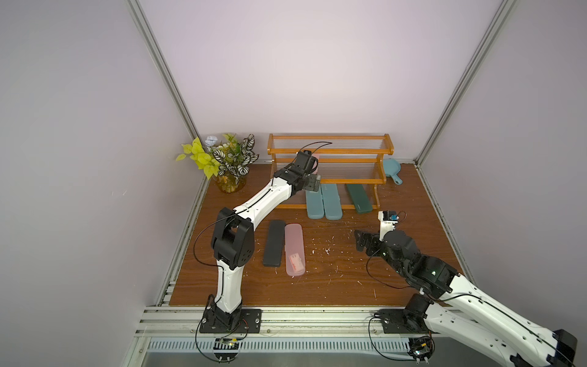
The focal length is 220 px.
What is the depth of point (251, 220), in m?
0.522
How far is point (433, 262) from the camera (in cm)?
53.4
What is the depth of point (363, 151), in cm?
86.5
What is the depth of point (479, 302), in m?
0.464
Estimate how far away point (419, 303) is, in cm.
66.3
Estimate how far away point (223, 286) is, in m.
0.592
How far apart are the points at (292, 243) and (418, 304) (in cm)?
48.2
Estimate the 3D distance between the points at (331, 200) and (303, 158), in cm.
37.7
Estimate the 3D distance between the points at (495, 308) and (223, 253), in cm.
59.5
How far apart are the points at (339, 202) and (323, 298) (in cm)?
40.6
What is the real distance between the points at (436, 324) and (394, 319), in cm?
17.0
